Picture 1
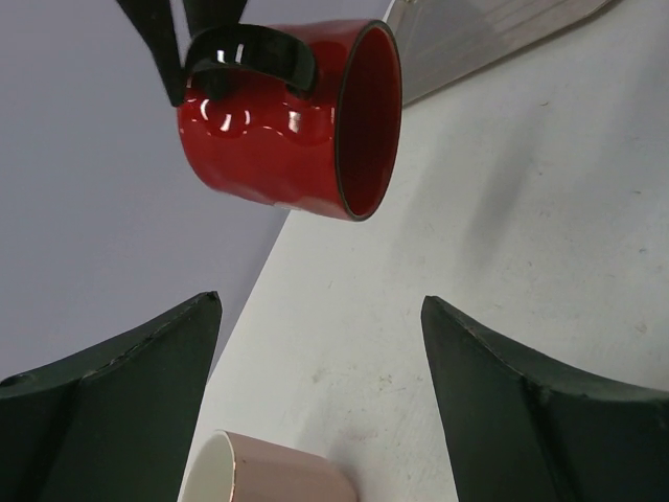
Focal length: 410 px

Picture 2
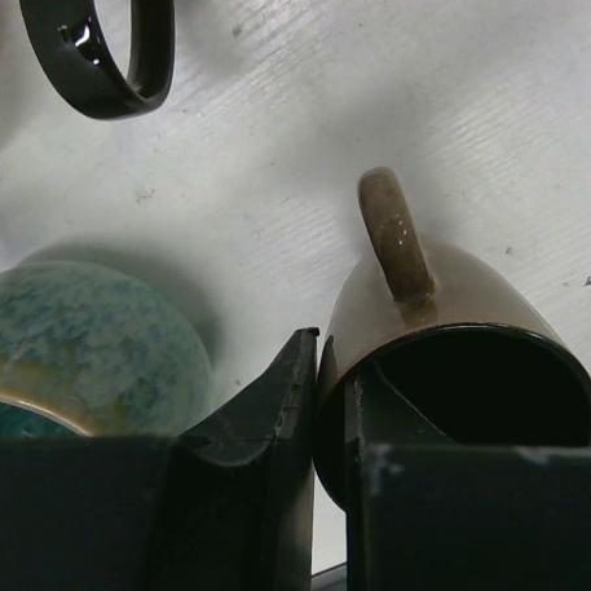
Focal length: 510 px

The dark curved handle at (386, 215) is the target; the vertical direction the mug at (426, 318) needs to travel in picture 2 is up.
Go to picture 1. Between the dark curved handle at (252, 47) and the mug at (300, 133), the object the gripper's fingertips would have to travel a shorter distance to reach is the mug.
